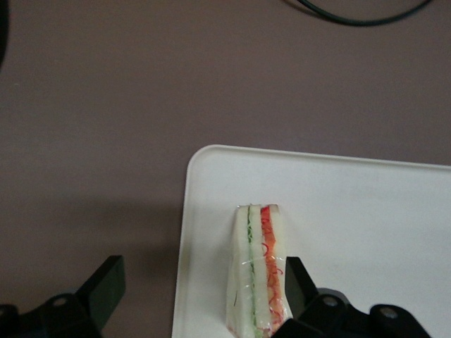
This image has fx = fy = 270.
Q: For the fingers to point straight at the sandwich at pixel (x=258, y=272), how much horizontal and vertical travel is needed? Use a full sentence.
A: The horizontal and vertical correction to target the sandwich at pixel (x=258, y=272) is 4.4 cm to the right and 6.3 cm down.
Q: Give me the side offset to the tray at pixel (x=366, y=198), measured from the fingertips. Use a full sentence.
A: Measured left/right from the fingertips, the tray at pixel (x=366, y=198) sits 18.2 cm to the right.
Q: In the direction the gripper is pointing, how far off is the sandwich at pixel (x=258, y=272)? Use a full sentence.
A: For the fingertips to be even with the sandwich at pixel (x=258, y=272), the arm must advance 9.8 cm.
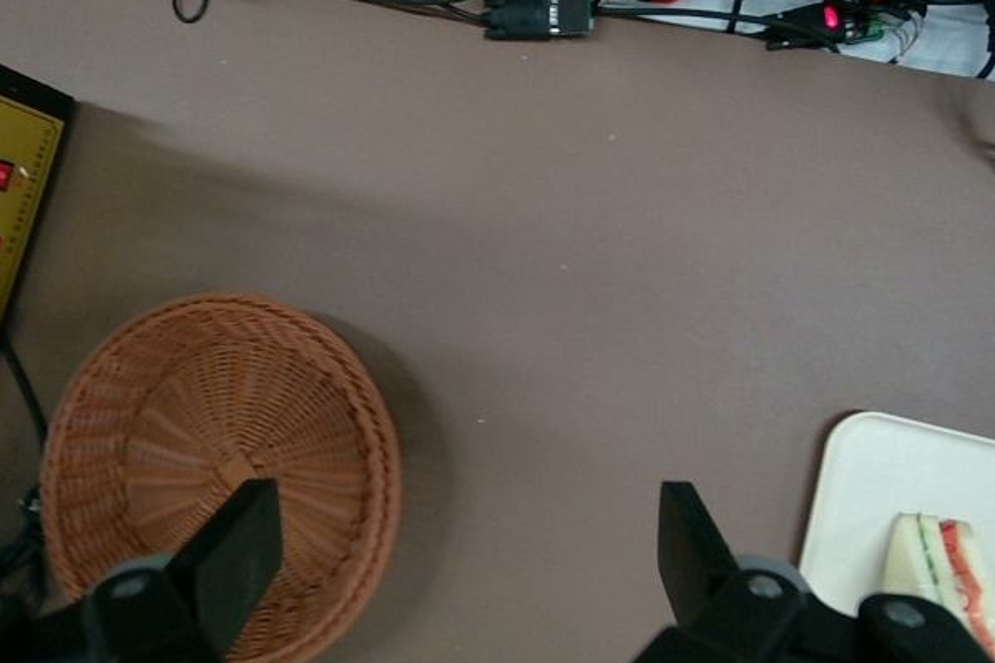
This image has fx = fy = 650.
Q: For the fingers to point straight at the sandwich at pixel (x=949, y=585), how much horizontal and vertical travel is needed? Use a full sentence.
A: The horizontal and vertical correction to target the sandwich at pixel (x=949, y=585) is 30.5 cm to the right and 19.7 cm down.
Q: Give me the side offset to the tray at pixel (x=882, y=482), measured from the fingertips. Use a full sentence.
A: Measured left/right from the fingertips, the tray at pixel (x=882, y=482) sits 28.5 cm to the right.
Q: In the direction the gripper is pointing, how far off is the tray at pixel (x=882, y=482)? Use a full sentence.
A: For the fingertips to be even with the tray at pixel (x=882, y=482), the arm must advance 29.6 cm.
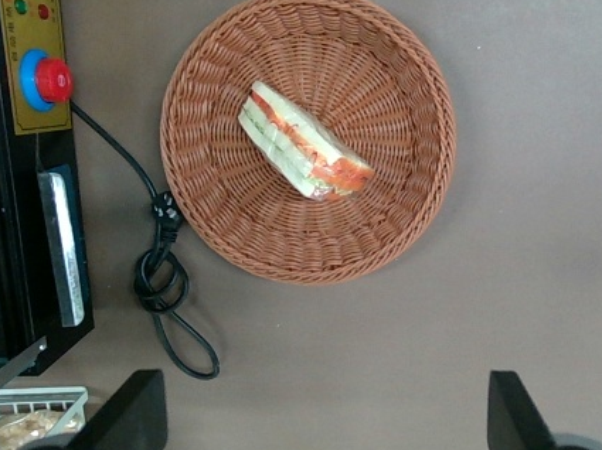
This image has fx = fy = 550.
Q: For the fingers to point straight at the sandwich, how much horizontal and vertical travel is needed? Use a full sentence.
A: The horizontal and vertical correction to target the sandwich is 5.0 cm to the left and 5.3 cm up.
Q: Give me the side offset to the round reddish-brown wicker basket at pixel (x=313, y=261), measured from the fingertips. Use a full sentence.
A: Measured left/right from the fingertips, the round reddish-brown wicker basket sits 4.8 cm to the left.
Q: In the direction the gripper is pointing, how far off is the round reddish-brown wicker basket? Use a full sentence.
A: For the fingertips to be even with the round reddish-brown wicker basket, the arm must advance 41.8 cm.
